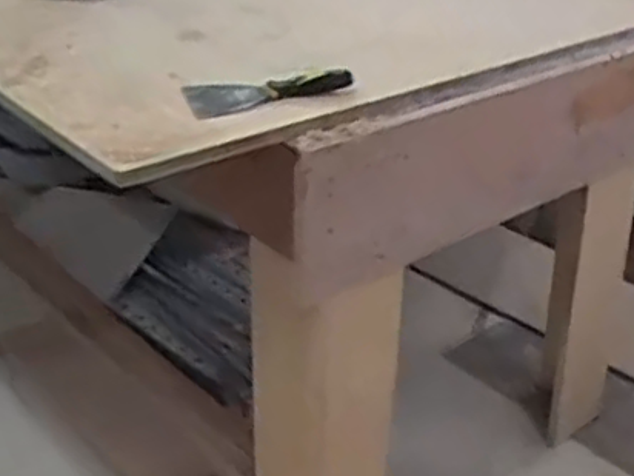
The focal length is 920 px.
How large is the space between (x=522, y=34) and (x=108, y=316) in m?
0.886

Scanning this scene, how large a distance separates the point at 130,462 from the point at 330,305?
592 mm

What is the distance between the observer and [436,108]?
1150mm

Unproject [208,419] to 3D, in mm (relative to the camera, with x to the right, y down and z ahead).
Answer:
(-194, 330, 1706)

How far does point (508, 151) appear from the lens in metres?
1.244

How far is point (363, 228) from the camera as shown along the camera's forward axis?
1120mm

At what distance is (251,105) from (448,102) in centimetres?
25.9

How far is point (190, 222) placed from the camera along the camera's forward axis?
7.586 ft

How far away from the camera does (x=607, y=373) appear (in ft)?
5.974

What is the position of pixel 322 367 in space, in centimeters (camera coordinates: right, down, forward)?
(0.9, 17.5, 125.3)

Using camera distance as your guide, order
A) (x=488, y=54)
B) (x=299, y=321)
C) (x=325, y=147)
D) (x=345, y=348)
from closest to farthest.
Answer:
(x=325, y=147), (x=299, y=321), (x=345, y=348), (x=488, y=54)

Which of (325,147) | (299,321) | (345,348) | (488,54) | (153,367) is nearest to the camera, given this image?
(325,147)

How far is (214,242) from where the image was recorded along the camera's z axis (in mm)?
2287

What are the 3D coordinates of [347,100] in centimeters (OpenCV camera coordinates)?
(3.7, -16.3, 110.8)

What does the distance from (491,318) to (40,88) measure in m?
1.277

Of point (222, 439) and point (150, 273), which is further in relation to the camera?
point (150, 273)

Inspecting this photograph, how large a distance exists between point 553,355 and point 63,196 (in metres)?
1.179

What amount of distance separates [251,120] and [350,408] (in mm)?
518

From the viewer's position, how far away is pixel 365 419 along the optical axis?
1414 mm

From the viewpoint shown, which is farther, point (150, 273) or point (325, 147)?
point (150, 273)

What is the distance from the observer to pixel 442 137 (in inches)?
45.42

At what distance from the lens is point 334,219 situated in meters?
1.075
